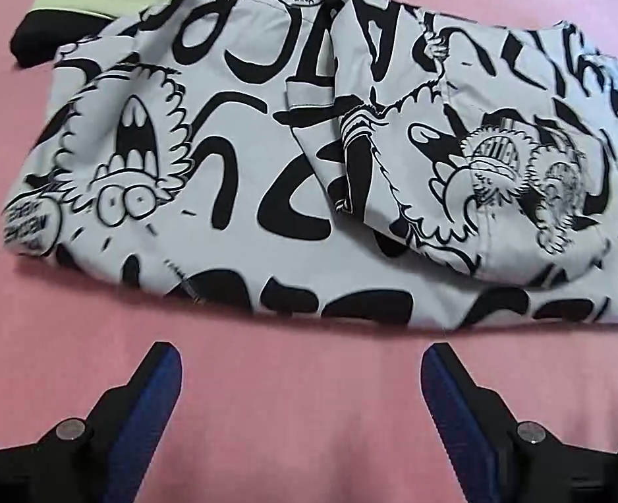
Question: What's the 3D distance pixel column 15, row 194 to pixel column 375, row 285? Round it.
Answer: Roughly 10 in.

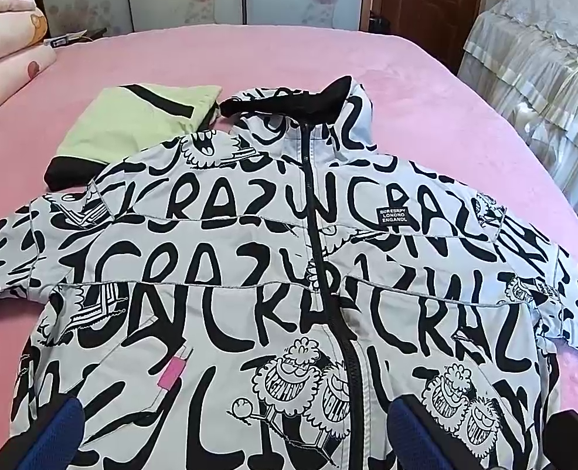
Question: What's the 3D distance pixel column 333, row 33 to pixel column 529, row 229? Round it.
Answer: Roughly 46 in.

